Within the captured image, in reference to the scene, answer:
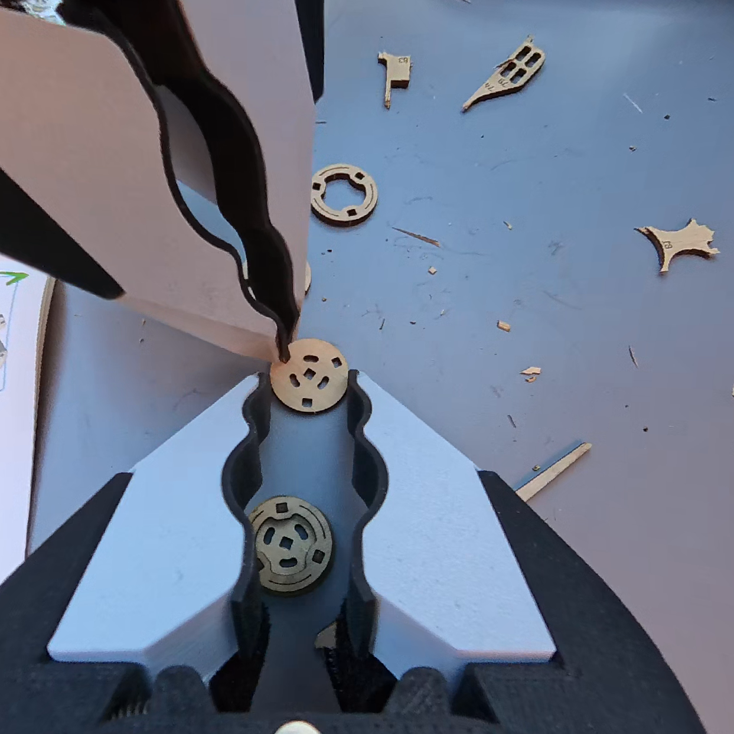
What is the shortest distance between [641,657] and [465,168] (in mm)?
177

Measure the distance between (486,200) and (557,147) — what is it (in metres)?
0.040

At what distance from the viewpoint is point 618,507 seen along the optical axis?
154 millimetres

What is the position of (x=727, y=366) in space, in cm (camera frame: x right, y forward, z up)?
(12.1, 17.9, -0.1)

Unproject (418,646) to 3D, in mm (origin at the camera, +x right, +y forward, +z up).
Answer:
(7, 63, -39)

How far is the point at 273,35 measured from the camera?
0.093 metres

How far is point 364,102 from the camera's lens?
0.675ft

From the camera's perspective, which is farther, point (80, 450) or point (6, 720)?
point (80, 450)

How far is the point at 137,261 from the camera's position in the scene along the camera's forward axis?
8.6 centimetres

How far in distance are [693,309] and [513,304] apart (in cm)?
6.4

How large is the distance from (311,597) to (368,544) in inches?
2.62

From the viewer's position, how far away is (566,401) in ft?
0.543

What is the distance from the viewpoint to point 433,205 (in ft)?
0.624

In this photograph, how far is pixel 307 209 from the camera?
119 mm

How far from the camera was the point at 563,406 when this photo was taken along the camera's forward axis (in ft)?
0.541
